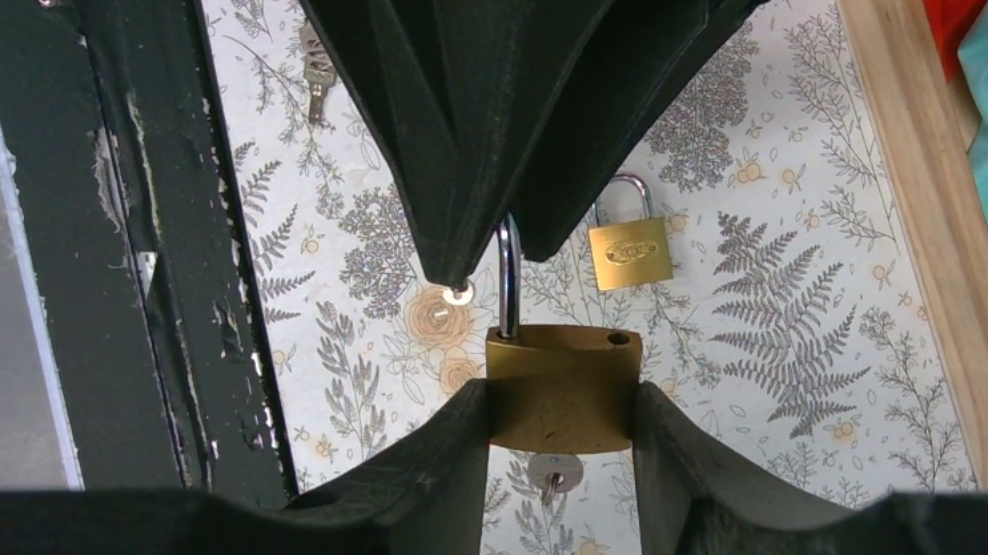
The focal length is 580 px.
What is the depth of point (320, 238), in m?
0.36
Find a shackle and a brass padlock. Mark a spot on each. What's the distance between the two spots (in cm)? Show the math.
Shackle: at (649, 202), depth ≈ 36.2 cm
Brass padlock: at (629, 244), depth ≈ 35.4 cm
Difference across the image ≈ 3.0 cm
Depth difference = 36.2 − 35.4 = 0.8 cm
Straight-line distance = √(difference across the image² + depth difference²) = √(3.0² + 0.8²) = 3.1 cm
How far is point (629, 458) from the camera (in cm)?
37.5
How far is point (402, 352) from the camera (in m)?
0.36
